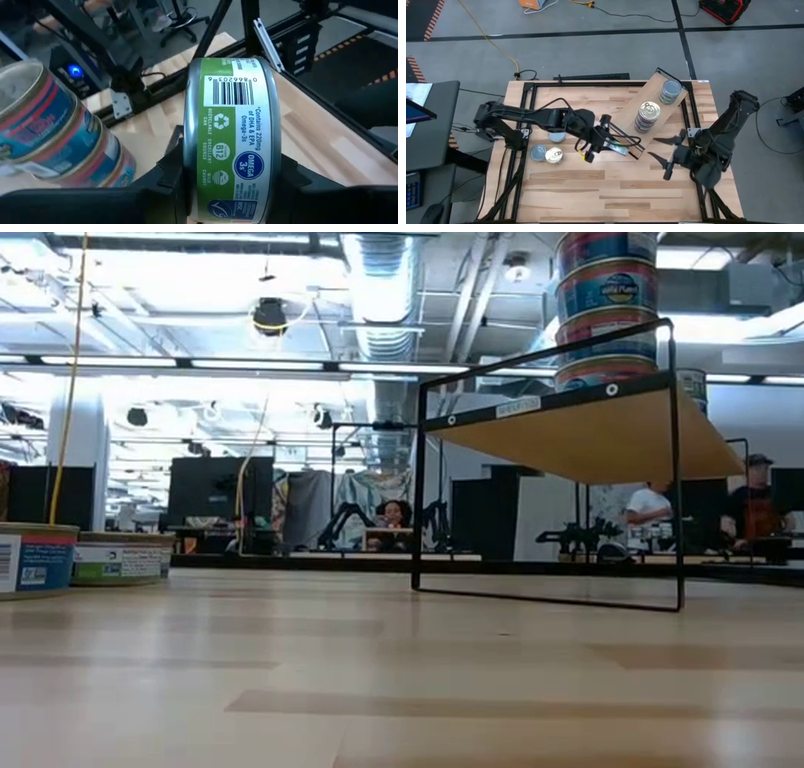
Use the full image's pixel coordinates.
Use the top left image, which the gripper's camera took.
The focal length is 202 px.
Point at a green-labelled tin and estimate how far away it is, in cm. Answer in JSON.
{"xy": [233, 136], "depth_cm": 6.4}
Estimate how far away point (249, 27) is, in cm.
54.0
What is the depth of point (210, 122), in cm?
6.6
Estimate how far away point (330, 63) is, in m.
1.575
